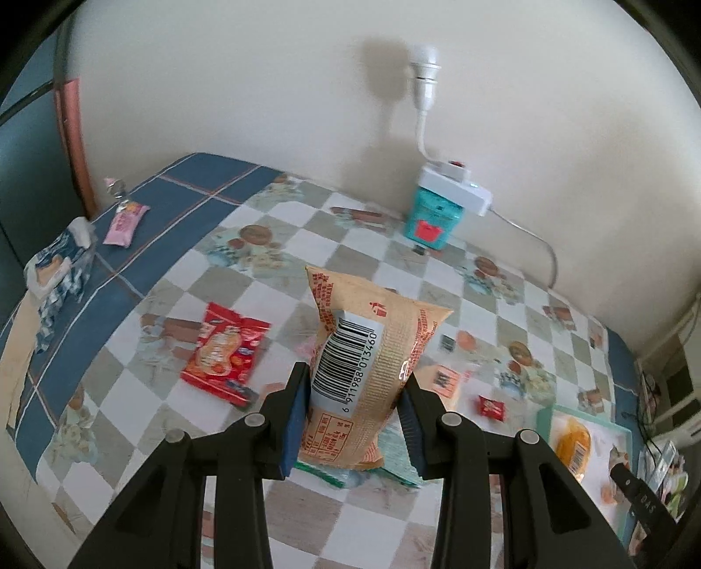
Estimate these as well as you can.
**depth of the white power strip at pixel (454,190) relative to the small red candy at pixel (491,407), how much more
Reply in plain English.**
3.6 inches behind.

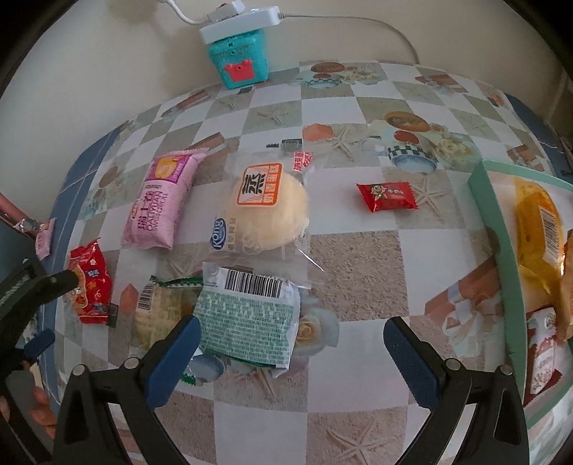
**depth of the pink packet at pixel (161,205) relative to the green-and-white packet at pixel (247,322), how much more
Reply in plain English.**
1.7 inches behind.

